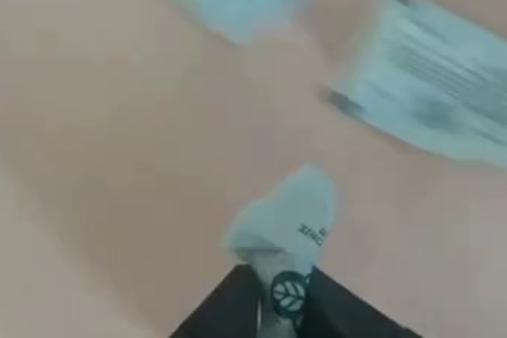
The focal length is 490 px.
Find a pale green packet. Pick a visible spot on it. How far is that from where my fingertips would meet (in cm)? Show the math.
Where the fingertips would meet: pixel (275, 288), depth ≈ 10.9 cm
Pale green packet: pixel (463, 96), depth ≈ 12.7 cm
Ahead = object depth − fingertip depth = 12.7 − 10.9 = 1.8 cm
Right of the fingertips ≈ 5.1 cm
Down from the fingertips ≈ -4.7 cm
Total distance = √(ahead² + right² + down²) = √(1.8² + 5.1² + (-4.7)²) = 7.2 cm
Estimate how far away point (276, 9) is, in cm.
12.4
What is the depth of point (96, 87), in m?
0.130
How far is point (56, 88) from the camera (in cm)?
13.1
